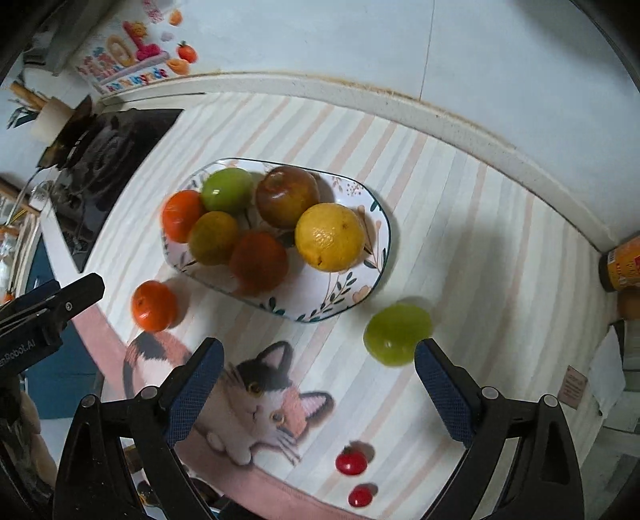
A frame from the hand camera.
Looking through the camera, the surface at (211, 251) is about 221mm away.
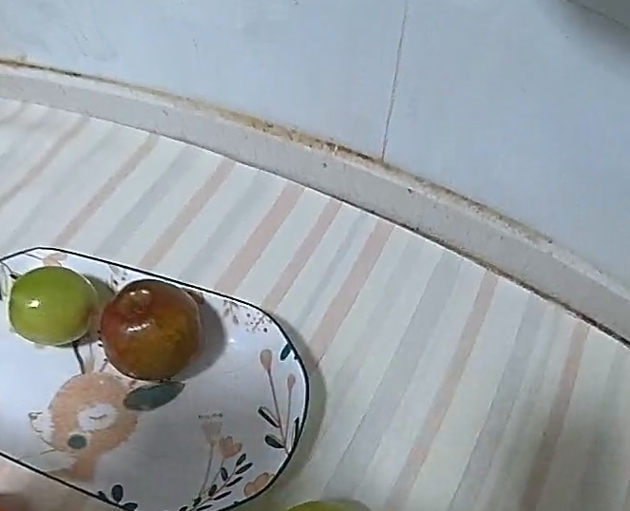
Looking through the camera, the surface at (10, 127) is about 539mm away.
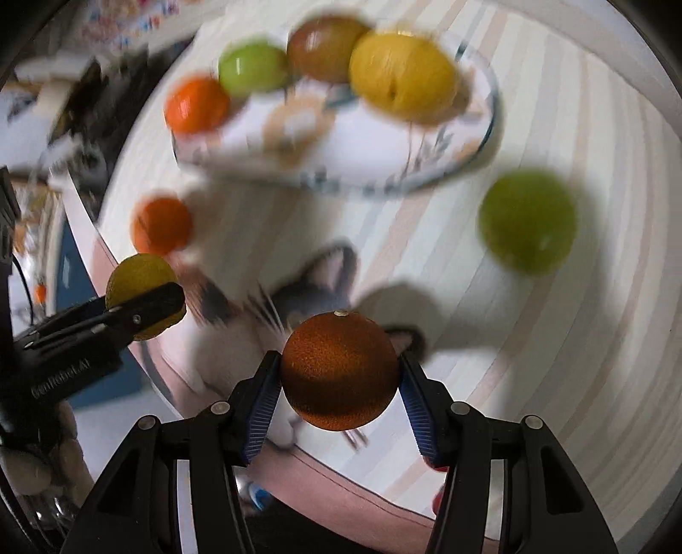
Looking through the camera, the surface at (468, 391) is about 143mm away.
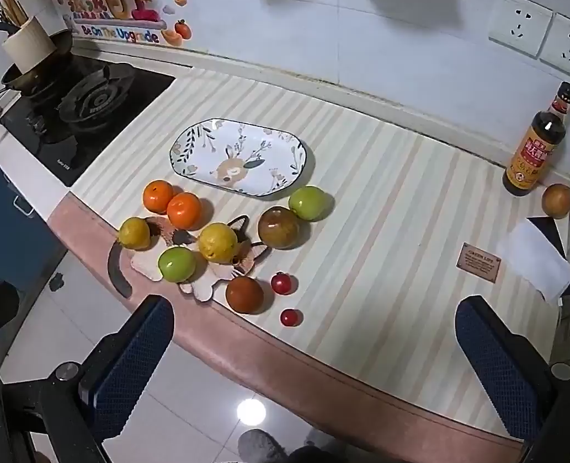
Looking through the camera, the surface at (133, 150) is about 704mm away.
